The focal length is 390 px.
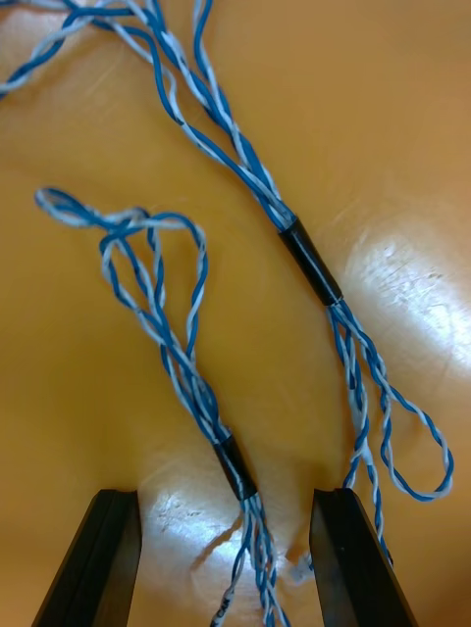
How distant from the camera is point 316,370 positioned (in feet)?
0.310

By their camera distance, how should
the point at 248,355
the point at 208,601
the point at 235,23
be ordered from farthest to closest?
1. the point at 208,601
2. the point at 248,355
3. the point at 235,23

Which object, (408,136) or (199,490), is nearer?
(408,136)

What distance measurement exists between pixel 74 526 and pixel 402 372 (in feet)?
0.312

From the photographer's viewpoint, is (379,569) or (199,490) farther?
(199,490)

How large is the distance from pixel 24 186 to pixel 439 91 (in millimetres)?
85

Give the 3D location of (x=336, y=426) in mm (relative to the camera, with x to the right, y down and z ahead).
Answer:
(28, 29, 100)

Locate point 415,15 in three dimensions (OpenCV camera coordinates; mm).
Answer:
(36, -56, 72)

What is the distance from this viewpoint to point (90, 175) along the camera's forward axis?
76 mm

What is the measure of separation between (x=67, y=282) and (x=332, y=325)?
0.060 metres

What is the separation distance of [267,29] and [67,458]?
104mm

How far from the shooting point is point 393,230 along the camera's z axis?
0.278ft

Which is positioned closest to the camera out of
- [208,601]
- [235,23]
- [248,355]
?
[235,23]

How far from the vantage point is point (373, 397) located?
97 mm

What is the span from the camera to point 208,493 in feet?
0.337

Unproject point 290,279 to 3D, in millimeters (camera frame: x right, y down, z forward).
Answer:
(14, -8, 87)

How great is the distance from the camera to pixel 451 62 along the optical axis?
75 millimetres

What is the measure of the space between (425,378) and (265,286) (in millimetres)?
48

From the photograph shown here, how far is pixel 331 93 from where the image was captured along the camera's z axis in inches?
2.96

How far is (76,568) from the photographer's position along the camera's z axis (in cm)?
7.7

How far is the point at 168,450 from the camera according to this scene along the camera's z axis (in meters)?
0.098

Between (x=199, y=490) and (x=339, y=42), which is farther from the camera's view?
(x=199, y=490)

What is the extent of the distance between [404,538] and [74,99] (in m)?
0.140
